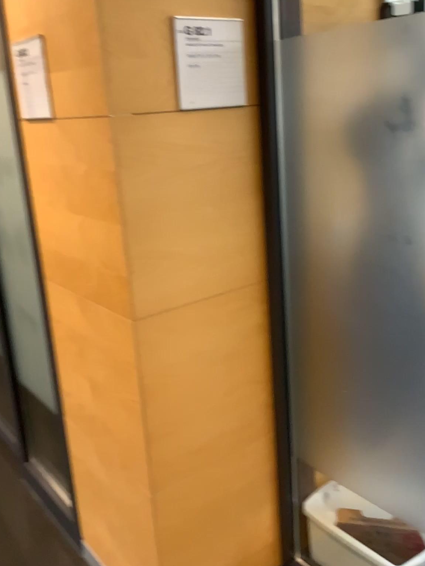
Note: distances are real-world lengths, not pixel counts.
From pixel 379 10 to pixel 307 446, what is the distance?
134 centimetres

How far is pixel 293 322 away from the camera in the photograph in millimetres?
1744

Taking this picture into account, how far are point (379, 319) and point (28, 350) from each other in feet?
4.42

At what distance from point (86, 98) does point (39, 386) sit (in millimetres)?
1188

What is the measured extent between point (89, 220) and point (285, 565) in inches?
52.8

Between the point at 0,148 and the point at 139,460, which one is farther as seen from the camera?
the point at 0,148

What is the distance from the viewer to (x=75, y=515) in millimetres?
2428

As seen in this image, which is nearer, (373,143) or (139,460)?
(373,143)

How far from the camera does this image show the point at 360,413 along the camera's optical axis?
5.30ft

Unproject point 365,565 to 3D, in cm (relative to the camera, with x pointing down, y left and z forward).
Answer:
(82, -45, 176)

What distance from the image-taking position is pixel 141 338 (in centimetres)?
155

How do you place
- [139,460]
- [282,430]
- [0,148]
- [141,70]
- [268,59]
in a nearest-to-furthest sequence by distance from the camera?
[141,70], [268,59], [139,460], [282,430], [0,148]

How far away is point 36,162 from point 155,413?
2.52 feet

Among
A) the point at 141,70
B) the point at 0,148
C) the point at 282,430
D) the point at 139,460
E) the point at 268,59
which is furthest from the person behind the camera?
the point at 0,148

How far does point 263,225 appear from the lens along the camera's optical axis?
1.67 meters

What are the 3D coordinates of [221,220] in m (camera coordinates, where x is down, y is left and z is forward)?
(-0.17, -0.03, 1.59)

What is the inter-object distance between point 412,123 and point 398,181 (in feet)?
0.43

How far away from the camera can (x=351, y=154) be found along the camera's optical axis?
4.88ft

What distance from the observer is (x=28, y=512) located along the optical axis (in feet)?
8.20

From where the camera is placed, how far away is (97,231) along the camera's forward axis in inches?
64.2

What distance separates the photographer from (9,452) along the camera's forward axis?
9.78 ft

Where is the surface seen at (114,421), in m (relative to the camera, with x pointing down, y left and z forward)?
(0.42, 0.29, 1.81)

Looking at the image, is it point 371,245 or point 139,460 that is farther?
point 139,460
